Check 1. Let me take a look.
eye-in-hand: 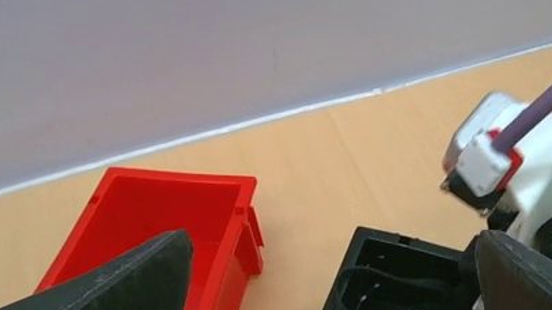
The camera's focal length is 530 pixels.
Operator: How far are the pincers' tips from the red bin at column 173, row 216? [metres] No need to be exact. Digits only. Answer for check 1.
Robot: 0.31
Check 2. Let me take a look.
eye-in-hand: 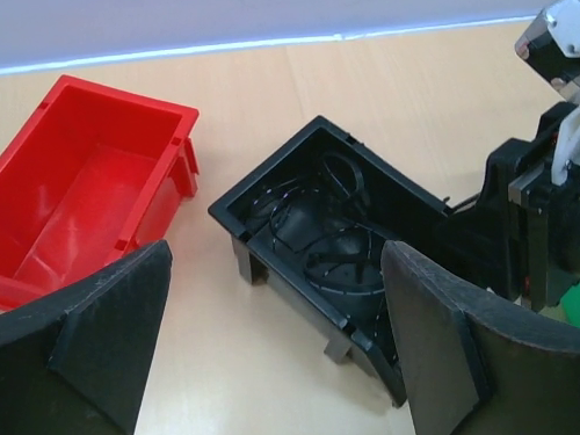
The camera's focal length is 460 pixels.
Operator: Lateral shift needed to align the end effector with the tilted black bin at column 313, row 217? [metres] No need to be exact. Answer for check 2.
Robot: 0.02 to the right
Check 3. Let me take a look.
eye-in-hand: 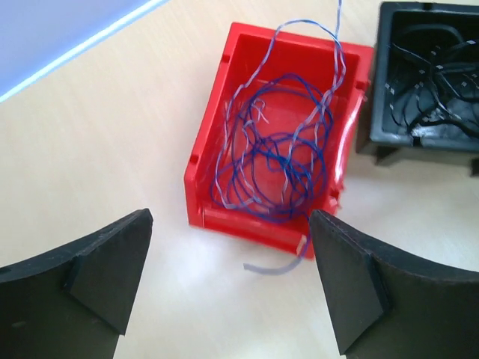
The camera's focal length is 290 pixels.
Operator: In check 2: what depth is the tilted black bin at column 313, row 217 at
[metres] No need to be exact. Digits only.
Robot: 0.37
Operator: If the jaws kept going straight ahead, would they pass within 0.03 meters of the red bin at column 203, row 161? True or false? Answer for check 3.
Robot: false
